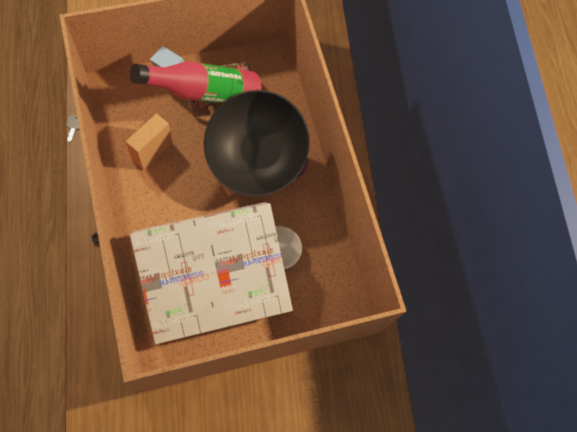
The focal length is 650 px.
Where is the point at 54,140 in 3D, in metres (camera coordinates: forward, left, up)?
(1.891, 0.689, 0.224)

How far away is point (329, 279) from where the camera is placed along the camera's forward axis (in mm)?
1098

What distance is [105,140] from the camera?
1.155 meters

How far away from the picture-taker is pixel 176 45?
119.3cm

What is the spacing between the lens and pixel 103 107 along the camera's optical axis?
3.862 feet

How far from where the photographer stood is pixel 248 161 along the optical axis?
1.121 m

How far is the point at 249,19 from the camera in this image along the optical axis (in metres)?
1.177

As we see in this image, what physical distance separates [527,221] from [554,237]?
73mm

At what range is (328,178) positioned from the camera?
3.815 feet

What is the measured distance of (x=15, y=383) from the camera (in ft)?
5.416

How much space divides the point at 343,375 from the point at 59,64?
1.422m

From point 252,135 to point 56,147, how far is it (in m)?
0.983

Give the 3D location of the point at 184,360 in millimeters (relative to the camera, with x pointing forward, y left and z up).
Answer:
(1034, 167, -232)

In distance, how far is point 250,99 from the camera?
1.084 meters

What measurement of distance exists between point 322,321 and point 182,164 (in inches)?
14.66

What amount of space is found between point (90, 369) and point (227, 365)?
0.229 metres

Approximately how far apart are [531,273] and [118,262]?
63.5cm

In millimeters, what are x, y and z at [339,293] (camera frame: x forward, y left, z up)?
(1092, -86, -131)
